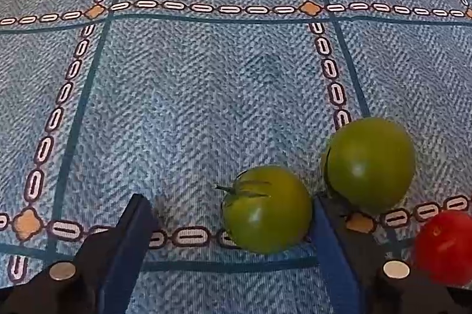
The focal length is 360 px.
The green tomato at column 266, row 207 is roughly 2.8 cm across.
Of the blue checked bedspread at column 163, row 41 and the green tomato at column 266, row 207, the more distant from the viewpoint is the blue checked bedspread.
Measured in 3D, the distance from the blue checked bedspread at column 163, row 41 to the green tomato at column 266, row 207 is 10.8 cm.
